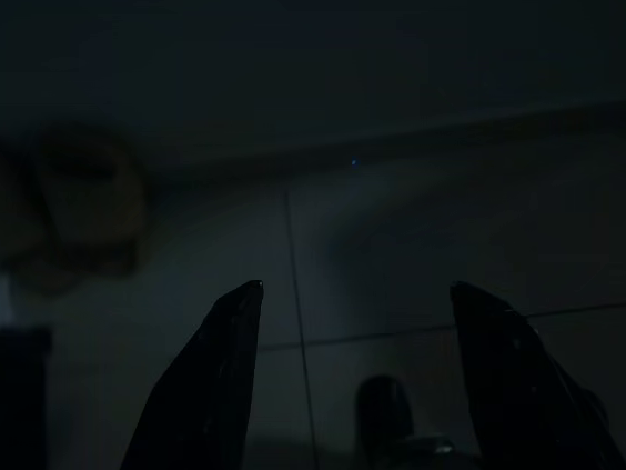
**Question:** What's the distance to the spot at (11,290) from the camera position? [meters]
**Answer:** ~0.611 m

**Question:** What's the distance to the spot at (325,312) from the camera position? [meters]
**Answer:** ~0.641 m

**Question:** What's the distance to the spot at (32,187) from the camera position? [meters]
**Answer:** ~0.526 m

